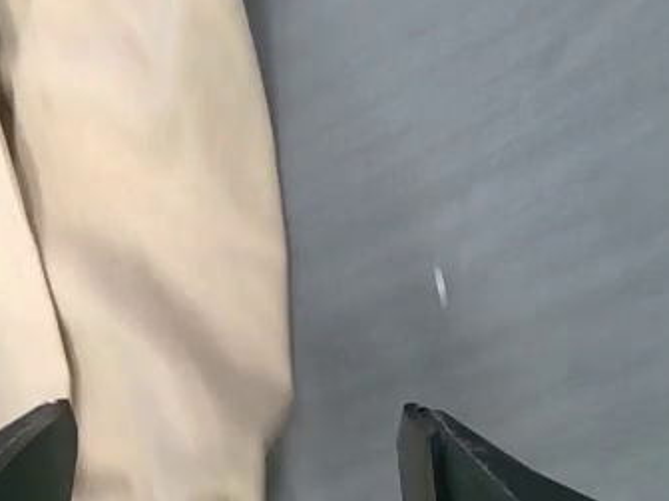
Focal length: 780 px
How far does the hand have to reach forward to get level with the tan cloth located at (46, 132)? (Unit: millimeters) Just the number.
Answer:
161
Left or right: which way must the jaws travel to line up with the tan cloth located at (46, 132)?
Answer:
left
